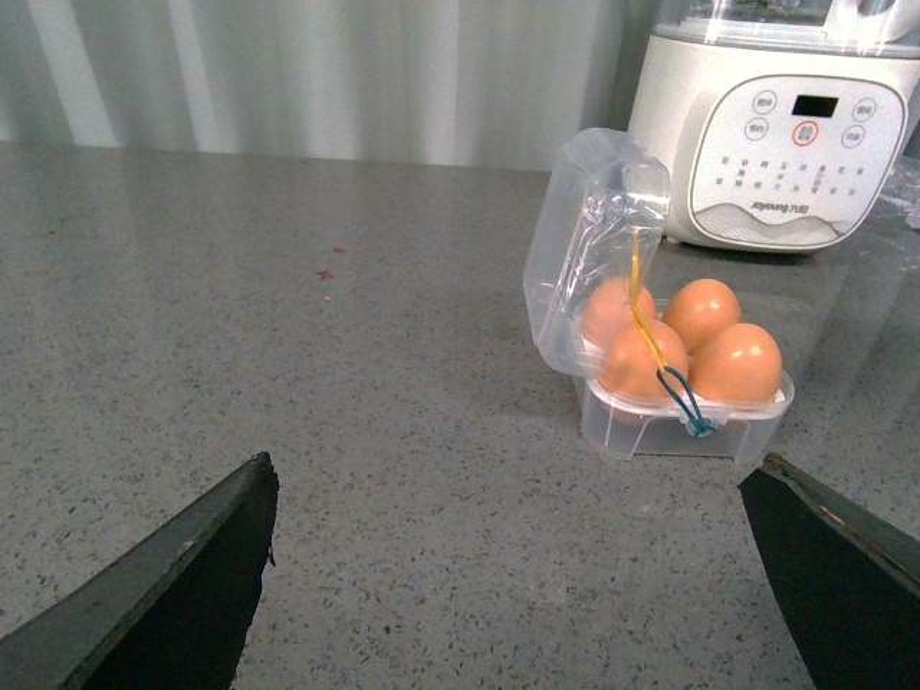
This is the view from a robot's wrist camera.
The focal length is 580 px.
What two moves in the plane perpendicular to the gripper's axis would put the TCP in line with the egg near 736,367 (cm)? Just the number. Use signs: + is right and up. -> +11.7, -6.6
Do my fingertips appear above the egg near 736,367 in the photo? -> no
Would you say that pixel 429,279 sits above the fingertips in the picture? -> yes
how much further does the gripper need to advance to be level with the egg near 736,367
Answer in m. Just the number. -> 0.144
